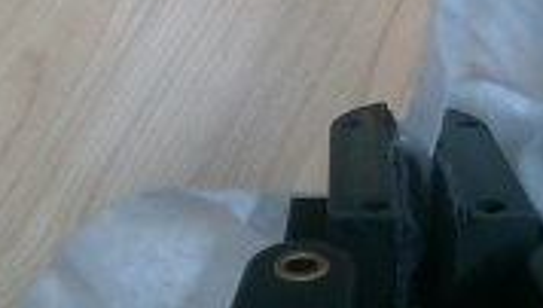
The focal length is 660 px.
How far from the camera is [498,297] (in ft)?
0.25

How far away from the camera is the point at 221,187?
7.87 inches

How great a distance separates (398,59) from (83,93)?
101 millimetres

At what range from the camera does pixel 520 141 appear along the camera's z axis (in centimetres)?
12.0

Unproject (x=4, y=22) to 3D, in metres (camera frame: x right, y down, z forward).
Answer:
(-0.085, -0.042, 0.221)

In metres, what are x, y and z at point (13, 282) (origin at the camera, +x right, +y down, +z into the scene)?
(-0.070, 0.035, 0.189)

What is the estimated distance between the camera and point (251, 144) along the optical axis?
0.21 m

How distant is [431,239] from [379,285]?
1.3 centimetres

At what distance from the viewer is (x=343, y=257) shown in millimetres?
73

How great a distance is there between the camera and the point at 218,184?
20.0cm

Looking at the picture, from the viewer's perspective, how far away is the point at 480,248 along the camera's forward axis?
76 mm

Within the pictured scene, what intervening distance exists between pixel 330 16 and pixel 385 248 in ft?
0.51

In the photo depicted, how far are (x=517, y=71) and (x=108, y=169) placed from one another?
0.12 meters

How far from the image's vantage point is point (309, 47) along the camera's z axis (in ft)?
0.72

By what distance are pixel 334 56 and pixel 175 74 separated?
0.05 metres

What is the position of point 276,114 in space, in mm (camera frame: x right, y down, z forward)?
(2, -13, 210)

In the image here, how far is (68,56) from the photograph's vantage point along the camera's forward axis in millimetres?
217
